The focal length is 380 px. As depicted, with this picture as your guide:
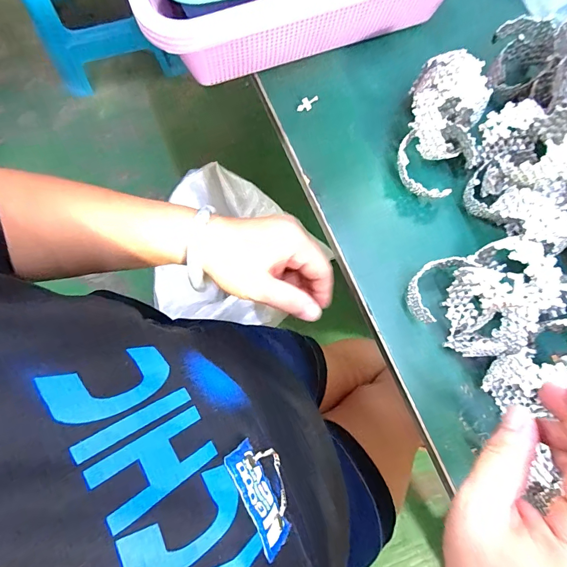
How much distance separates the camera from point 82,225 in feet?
0.91

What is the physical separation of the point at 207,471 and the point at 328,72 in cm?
35.6

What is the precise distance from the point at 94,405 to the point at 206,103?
1141 millimetres

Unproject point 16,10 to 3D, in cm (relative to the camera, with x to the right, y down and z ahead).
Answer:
(-85.4, -87.6, 121.5)

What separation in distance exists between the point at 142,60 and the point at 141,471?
1.32 metres

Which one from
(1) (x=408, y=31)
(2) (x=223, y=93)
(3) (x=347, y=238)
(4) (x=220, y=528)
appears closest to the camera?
(4) (x=220, y=528)

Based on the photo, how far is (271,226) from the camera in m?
0.28

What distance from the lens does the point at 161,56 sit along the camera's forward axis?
1.14m

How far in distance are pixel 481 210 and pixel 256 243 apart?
19.2cm

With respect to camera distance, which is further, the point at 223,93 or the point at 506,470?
the point at 223,93

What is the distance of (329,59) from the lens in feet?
1.21

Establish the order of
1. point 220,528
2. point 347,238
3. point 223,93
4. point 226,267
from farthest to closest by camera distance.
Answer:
point 223,93 → point 347,238 → point 226,267 → point 220,528

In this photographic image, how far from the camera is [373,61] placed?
37.4 centimetres

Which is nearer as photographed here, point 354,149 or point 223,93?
point 354,149

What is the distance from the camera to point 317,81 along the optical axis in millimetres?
361

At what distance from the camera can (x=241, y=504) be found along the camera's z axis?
185mm

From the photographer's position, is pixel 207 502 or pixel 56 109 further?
pixel 56 109

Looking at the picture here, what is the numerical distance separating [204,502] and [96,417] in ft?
0.20

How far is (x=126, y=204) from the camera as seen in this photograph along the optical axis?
289 mm

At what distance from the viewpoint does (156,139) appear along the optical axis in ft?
3.90

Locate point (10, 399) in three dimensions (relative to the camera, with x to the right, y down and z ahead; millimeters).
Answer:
(-103, 44, 143)

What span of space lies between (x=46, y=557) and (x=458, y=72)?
370mm

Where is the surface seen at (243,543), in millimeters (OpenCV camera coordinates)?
(-18, 121, 176)
